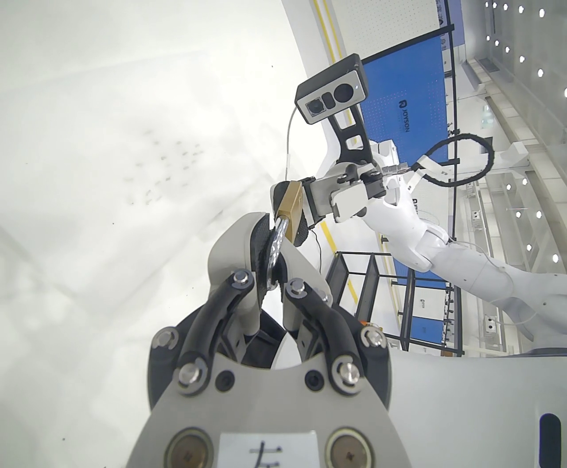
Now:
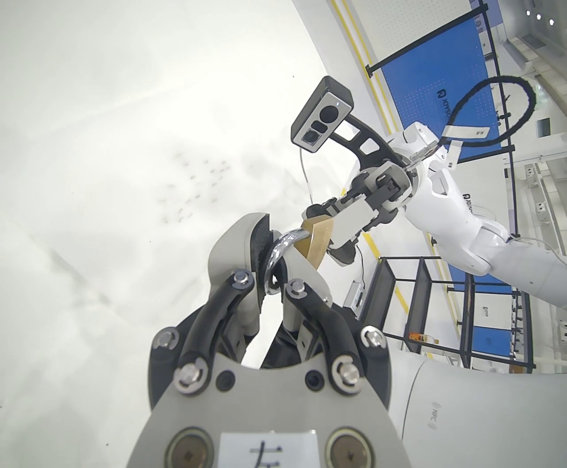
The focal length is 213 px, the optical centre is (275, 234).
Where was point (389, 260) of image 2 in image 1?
[344, 255]
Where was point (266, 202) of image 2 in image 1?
[237, 191]
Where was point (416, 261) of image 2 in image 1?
[367, 257]
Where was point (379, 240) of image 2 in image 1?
[337, 236]
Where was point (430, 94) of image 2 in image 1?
[393, 103]
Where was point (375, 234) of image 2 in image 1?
[333, 230]
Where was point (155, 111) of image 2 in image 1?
[125, 81]
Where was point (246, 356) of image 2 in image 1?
hidden
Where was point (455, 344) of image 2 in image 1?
[395, 331]
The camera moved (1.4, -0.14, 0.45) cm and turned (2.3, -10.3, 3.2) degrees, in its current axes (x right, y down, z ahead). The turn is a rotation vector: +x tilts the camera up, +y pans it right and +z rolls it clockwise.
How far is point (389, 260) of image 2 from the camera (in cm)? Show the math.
Match in image 1: (344, 255)
Lens distortion: small
Corrected for the turn = (344, 255) rotated by (-2.3, 10.3, -3.2) degrees = (391, 260)
Shift in x = 391 − 389 = 2 px, too small to triangulate
Estimated depth ≈ 239.2 cm
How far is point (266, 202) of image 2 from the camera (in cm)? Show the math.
Match in image 1: (237, 191)
Lens distortion: small
Corrected for the turn = (237, 191) rotated by (-2.3, 10.3, -3.2) degrees = (274, 202)
Shift in x = 274 − 266 = 8 px, too small to triangulate
Estimated depth ≈ 36.2 cm
